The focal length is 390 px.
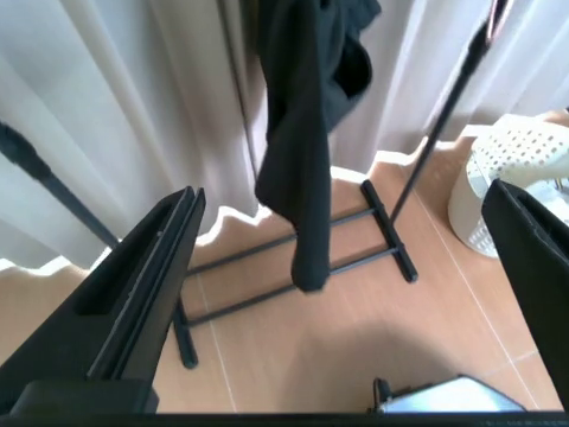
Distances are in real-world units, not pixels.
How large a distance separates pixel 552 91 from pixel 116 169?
155.8 cm

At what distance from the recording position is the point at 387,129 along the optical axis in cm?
135.1

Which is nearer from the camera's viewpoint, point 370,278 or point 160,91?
point 160,91

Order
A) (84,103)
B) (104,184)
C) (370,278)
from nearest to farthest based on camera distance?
1. (84,103)
2. (104,184)
3. (370,278)

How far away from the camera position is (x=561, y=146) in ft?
3.936

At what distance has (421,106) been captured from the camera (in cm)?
124.3

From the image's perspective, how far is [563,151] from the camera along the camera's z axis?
1202 millimetres

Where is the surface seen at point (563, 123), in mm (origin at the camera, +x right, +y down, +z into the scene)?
(1193, -384, 1573)

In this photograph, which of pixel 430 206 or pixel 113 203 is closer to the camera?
pixel 113 203

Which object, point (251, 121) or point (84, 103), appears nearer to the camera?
point (84, 103)

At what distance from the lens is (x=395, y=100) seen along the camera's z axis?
120.7cm

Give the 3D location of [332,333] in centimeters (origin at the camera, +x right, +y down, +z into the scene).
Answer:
(15.1, 37.9, 121.7)

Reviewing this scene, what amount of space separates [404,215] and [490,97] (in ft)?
1.665

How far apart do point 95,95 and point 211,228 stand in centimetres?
67.2

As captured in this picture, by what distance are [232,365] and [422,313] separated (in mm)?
618

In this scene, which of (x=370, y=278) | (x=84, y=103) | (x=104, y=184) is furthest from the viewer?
(x=370, y=278)

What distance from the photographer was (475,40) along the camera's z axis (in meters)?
0.658

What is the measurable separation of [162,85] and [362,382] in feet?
3.151

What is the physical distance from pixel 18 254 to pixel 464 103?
1.526 m

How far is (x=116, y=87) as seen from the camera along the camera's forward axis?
80.8 cm

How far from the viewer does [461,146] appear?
1541 mm

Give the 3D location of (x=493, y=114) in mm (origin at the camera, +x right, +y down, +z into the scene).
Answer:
(796, -378, 1425)

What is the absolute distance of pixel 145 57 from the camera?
0.780 m
